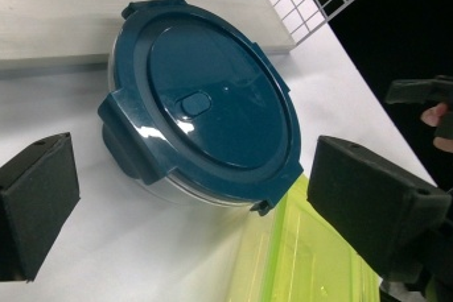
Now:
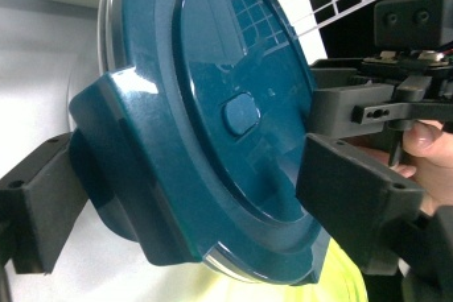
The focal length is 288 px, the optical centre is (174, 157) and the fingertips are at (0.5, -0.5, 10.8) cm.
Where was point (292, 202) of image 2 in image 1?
[248, 157]
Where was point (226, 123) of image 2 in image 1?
[183, 109]
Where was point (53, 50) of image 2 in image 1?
[96, 91]
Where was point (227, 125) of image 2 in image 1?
[184, 111]
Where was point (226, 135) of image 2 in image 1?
[183, 116]
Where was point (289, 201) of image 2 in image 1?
[245, 156]
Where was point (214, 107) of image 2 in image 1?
[174, 102]
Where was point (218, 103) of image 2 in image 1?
[177, 99]
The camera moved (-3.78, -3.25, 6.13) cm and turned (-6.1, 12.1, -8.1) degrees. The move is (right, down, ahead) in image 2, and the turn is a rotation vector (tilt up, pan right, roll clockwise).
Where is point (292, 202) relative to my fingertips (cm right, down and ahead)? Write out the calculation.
In image 1: (248, 157)
Lens distortion: small
Without the rotation = (248, 157) rotated by (6.1, -12.1, 8.1) degrees = (187, 133)
Parallax in x = 187 − 292 = -105 px
Pixels from centre = 187 − 174 = 13 px
Depth = (focal length × move right − pixels from centre × move ahead) ÷ parallax = (288 × (-3.78) − 13 × 6.13) ÷ (-105) = (-1088.64 − 79.69) ÷ (-105) = -1168.33 ÷ (-105) = 11.1 cm
Right of the camera = (x − centre x) × depth ÷ focal length = (292 − 174) × 11.1 ÷ 288 = 4.5 cm
Down from the camera = (y − centre y) × depth ÷ focal length = (202 − 157) × 11.1 ÷ 288 = 1.7 cm
Offset = (right, down, depth) − fingertips = (4.5, 1.7, 11.1) − (0.5, -0.5, 10.8) = (4.0, 2.2, 0.3) cm
Between the fingers? no
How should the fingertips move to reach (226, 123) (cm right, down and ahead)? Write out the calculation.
In image 1: (183, 109)
Lens distortion: small
Without the rotation = (183, 109) rotated by (6.1, -12.1, 8.1) degrees = (130, 73)
Parallax in x = 130 − 226 = -96 px
Pixels from centre = 130 − 174 = -44 px
Depth = (focal length × move right − pixels from centre × move ahead) ÷ parallax = (288 × (-3.78) − (-44) × 6.13) ÷ (-96) = (-1088.64 − (-269.72)) ÷ (-96) = -818.92 ÷ (-96) = 8.5 cm
Right of the camera = (x − centre x) × depth ÷ focal length = (226 − 174) × 8.5 ÷ 288 = 1.5 cm
Down from the camera = (y − centre y) × depth ÷ focal length = (123 − 157) × 8.5 ÷ 288 = -1.0 cm
Offset = (right, down, depth) − fingertips = (1.5, -1.0, 8.5) − (0.5, -0.5, 10.8) = (1.0, -0.5, -2.3) cm
Between the fingers? maybe
